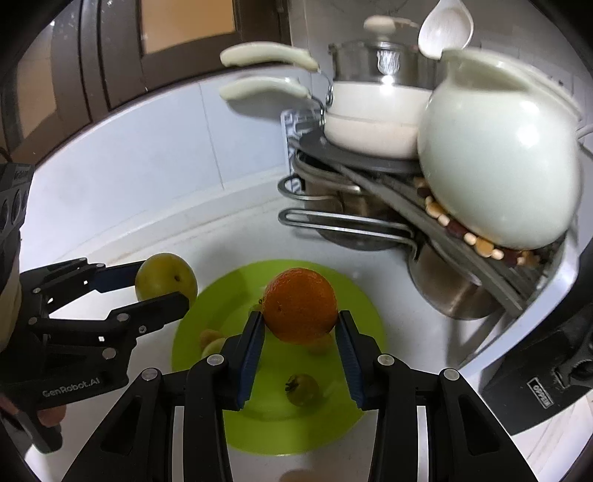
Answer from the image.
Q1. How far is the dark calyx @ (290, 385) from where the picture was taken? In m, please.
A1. 0.169 meters

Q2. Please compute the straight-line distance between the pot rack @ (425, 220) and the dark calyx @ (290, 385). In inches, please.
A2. 6.8 inches

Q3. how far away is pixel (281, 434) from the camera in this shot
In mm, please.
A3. 149 millimeters

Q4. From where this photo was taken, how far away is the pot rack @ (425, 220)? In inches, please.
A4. 6.2 inches

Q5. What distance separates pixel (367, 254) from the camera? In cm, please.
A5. 31.3 centimeters

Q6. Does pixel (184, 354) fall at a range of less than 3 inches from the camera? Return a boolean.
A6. False

